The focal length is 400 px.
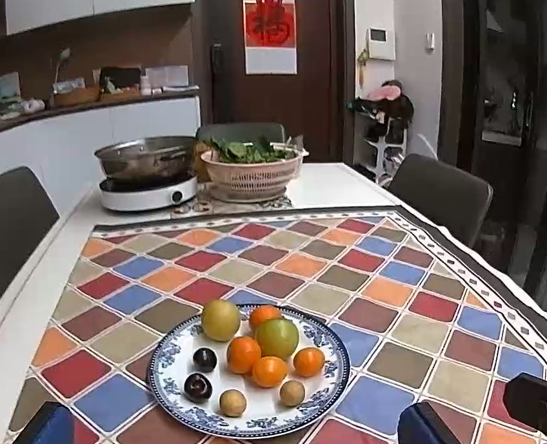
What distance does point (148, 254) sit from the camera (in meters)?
0.688

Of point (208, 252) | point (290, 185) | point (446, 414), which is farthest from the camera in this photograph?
point (290, 185)

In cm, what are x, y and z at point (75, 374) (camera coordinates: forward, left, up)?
(38.9, 22.7, -16.9)

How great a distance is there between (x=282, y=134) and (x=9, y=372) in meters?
1.343

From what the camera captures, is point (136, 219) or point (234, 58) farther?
point (234, 58)

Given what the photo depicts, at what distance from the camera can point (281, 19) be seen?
7.617ft

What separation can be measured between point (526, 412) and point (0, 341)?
578 mm

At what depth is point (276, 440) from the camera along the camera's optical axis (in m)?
0.319

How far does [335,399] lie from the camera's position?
35.1cm

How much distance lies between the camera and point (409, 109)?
2.208 m

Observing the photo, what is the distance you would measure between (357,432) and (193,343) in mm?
216

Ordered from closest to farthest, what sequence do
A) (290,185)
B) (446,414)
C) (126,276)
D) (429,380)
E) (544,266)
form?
(446,414) → (429,380) → (126,276) → (290,185) → (544,266)

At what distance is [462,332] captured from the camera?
475 millimetres

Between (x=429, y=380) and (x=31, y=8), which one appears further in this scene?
(x=31, y=8)

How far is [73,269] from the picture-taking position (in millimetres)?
637

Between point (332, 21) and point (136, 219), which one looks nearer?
point (136, 219)

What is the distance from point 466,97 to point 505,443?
1976mm

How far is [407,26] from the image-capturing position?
2.127m

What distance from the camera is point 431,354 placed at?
43.5cm

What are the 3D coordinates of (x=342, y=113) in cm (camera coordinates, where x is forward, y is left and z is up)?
(248.6, -45.1, 70.9)

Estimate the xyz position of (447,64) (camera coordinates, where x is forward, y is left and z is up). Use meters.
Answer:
(1.817, -0.907, 0.852)

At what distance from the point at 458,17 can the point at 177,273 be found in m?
1.963

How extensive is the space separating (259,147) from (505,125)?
2.212 m
